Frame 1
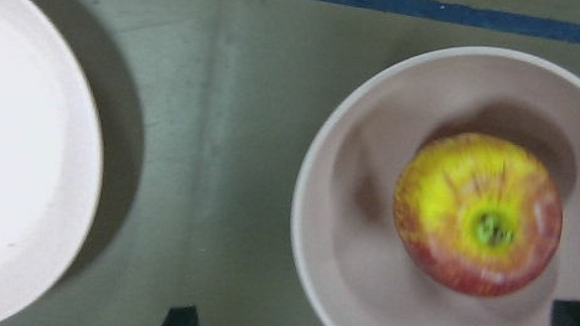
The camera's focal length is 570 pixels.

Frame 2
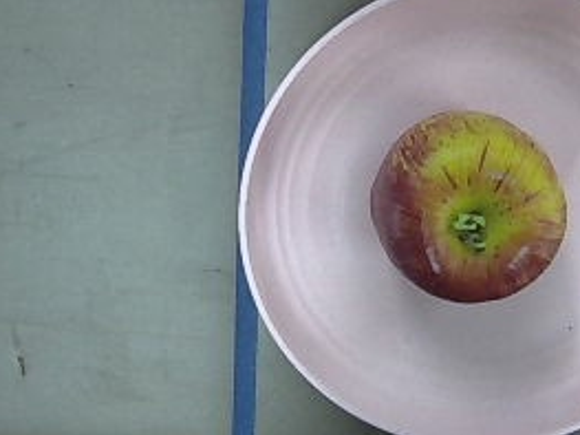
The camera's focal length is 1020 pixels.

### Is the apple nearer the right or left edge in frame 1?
right

